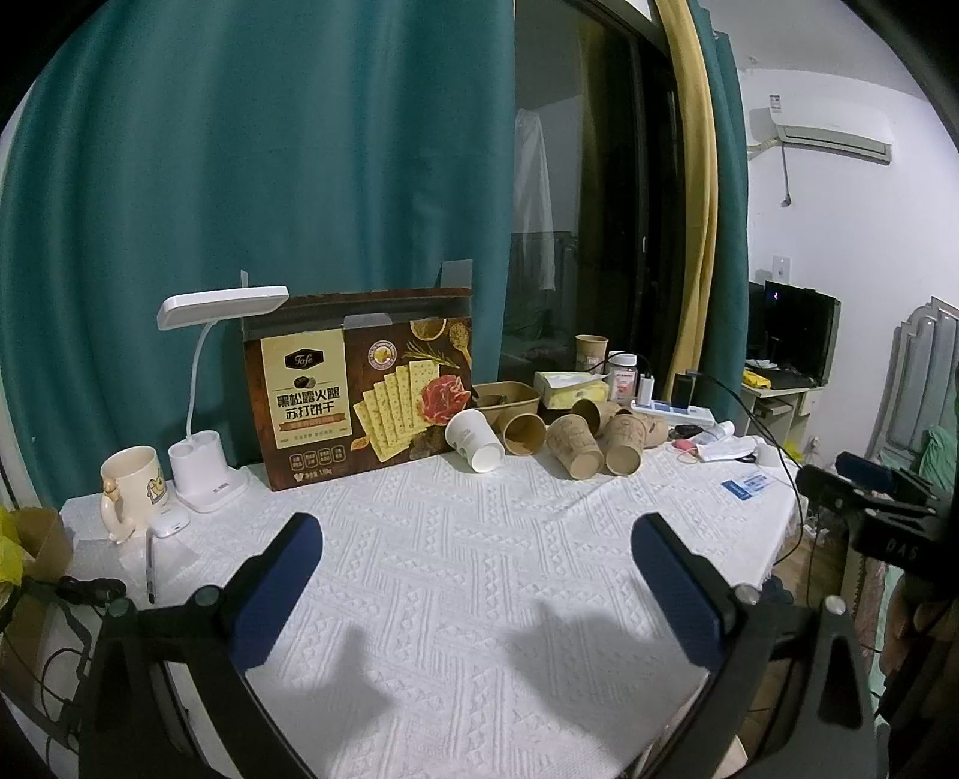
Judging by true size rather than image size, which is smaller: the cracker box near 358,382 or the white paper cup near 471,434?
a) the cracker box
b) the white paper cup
b
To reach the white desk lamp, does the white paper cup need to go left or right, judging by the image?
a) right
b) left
b
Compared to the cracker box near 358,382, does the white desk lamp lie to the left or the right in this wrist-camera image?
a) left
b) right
a
